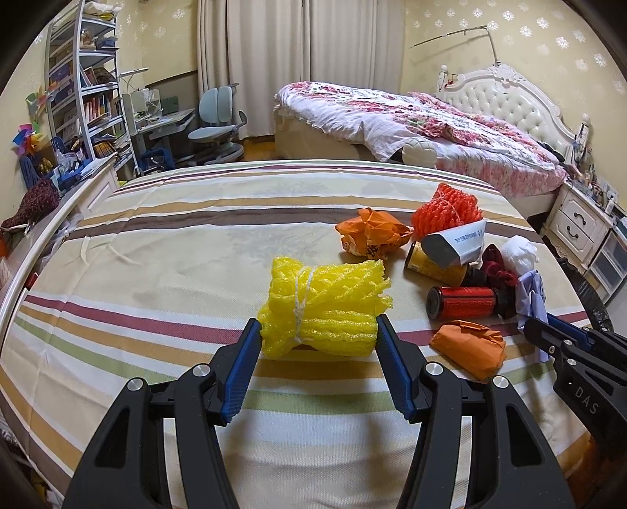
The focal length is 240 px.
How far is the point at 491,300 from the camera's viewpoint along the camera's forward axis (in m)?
0.141

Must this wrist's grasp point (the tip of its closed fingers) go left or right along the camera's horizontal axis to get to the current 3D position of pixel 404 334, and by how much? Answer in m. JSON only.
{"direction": "right", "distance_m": 0.059}

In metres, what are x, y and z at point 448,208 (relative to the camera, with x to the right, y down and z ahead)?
(0.117, -0.048, 0.187)

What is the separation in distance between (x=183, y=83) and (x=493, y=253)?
2.962m

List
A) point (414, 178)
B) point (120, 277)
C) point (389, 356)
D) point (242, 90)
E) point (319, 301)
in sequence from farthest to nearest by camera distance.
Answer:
point (242, 90)
point (414, 178)
point (120, 277)
point (319, 301)
point (389, 356)

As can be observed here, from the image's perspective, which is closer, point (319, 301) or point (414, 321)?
point (319, 301)

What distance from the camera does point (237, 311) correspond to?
6.41 inches

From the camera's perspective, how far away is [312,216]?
25.0 cm

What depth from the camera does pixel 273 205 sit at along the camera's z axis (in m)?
0.268

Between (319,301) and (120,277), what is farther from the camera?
(120,277)

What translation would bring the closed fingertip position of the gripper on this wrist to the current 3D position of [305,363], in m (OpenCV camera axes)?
(-0.007, 0.025, 0.005)

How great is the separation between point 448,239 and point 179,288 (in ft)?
0.688

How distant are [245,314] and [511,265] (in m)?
0.217

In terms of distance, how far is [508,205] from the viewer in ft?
1.007

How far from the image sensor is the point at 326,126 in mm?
843

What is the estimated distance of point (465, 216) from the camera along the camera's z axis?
0.187m

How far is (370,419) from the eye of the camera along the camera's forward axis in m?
0.109

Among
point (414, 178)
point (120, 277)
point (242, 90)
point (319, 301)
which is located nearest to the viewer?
point (319, 301)

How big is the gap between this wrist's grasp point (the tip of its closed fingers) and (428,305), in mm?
86

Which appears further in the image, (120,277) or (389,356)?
(120,277)

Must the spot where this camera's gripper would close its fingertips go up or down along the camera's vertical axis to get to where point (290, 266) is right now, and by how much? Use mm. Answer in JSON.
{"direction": "up", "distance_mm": 33}

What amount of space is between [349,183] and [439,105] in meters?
2.291

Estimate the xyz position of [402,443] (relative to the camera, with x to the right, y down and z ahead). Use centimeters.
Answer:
(4.6, 9.8, 9.7)

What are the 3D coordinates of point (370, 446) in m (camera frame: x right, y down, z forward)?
(0.028, 0.097, 0.098)

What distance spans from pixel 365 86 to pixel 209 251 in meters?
3.152

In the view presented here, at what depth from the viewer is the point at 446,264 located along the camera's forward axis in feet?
0.487

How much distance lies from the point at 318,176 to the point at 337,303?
0.257m
